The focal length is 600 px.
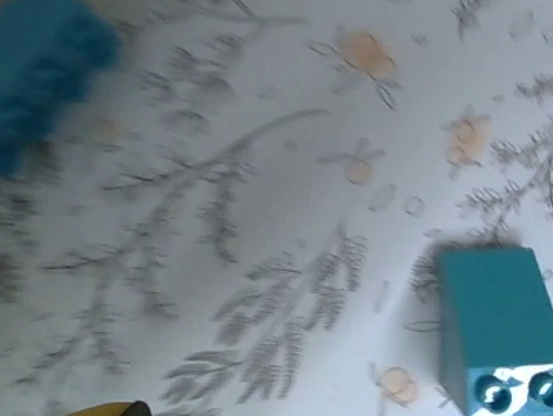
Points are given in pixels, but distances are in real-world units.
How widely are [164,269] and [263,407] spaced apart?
2.29 inches

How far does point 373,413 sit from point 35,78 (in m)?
0.152

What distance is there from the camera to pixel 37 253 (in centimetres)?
21.3

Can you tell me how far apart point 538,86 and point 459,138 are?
3.5cm

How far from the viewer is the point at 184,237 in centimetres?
21.0

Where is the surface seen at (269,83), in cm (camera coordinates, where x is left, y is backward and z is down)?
(0.2, -20.9, -4.3)

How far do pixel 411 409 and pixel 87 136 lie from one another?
0.478 ft

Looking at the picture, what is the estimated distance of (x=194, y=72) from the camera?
0.211 metres

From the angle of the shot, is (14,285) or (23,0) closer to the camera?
(23,0)

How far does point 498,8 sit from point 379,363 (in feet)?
0.434

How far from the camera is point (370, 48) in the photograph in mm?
207

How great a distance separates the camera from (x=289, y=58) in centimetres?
20.9

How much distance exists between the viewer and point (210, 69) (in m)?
0.211

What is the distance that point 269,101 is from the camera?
209 mm

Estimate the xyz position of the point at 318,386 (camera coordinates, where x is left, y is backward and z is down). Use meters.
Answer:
(-0.015, -0.205, 0.061)

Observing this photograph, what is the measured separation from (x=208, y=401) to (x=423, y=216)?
98 mm

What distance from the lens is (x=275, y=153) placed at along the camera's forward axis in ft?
0.683

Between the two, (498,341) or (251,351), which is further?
(251,351)

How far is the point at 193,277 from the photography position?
0.209m

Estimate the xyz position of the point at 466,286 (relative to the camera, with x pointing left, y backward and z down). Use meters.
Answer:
(-0.061, -0.186, 0.025)

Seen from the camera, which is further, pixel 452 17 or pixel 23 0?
pixel 452 17
